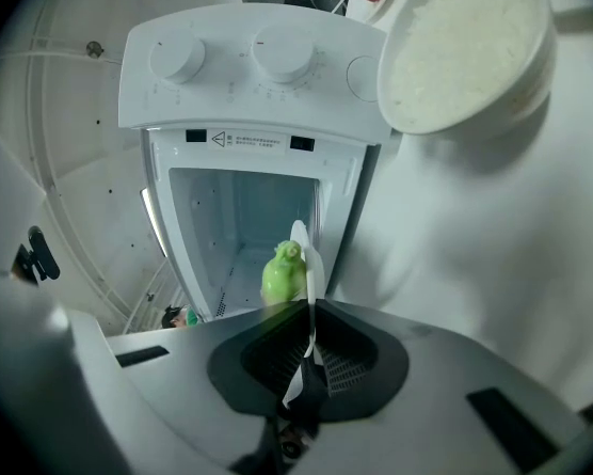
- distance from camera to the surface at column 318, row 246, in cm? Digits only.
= 20.3
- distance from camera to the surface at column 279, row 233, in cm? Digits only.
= 47.8
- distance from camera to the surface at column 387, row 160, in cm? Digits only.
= 13.2
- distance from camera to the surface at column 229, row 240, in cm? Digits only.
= 42.3
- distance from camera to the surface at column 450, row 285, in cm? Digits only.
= 7.0
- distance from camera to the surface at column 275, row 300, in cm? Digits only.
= 11.6
